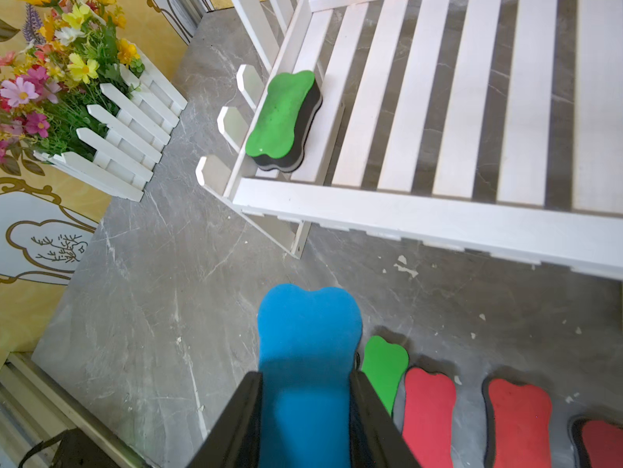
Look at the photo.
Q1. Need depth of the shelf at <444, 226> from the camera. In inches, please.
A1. About 5.4 inches.

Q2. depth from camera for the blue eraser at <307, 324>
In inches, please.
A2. About 3.8 inches.

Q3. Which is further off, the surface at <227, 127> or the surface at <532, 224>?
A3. The surface at <227, 127>.

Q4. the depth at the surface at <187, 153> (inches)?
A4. About 17.1 inches.

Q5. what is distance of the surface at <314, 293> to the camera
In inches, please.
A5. About 4.0 inches.

